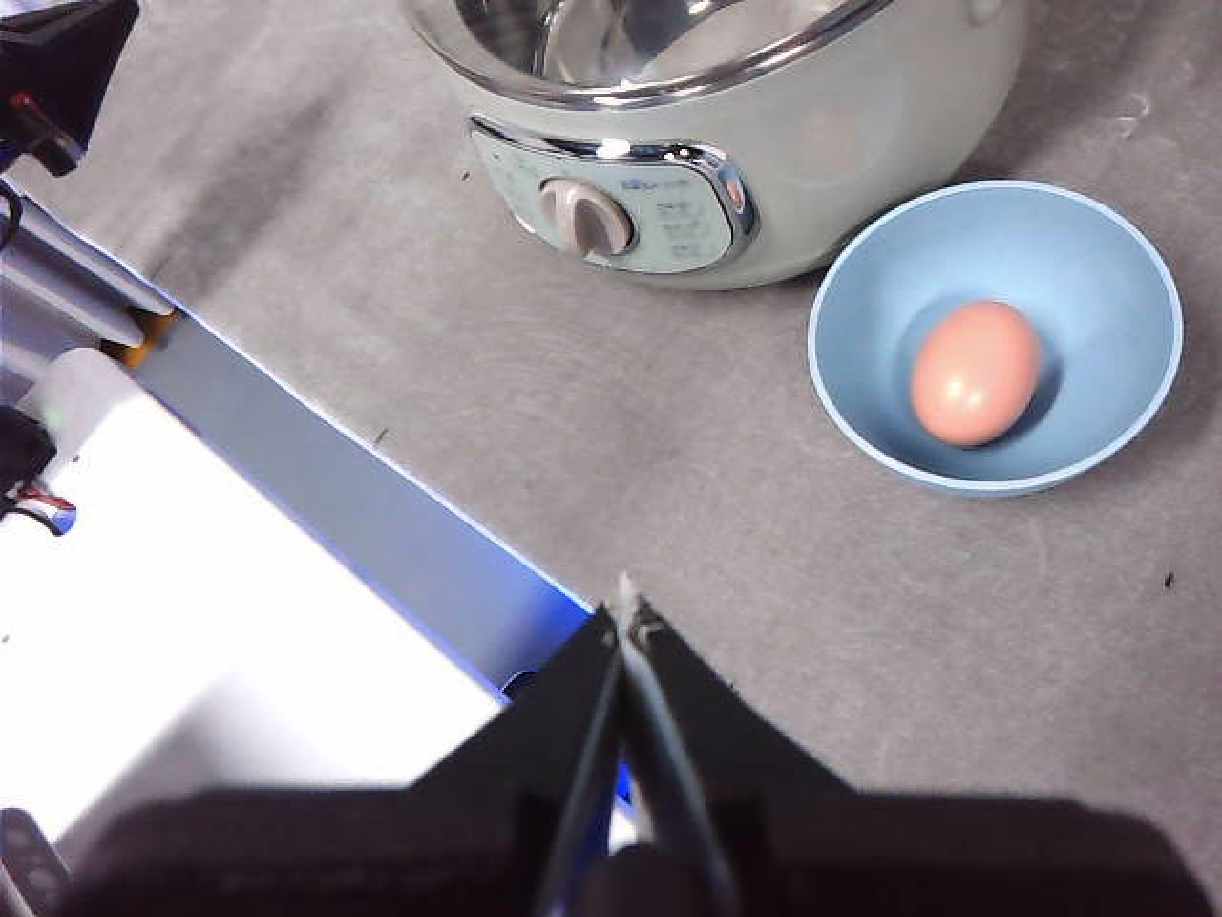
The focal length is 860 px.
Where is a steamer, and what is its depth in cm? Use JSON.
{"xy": [841, 134], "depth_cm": 30.4}
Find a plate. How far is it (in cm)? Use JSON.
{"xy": [1108, 308], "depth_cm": 32.0}
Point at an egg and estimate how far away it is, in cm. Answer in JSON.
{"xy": [974, 373], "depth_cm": 31.5}
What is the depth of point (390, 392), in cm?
44.6
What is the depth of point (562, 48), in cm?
41.2
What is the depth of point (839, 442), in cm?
36.2
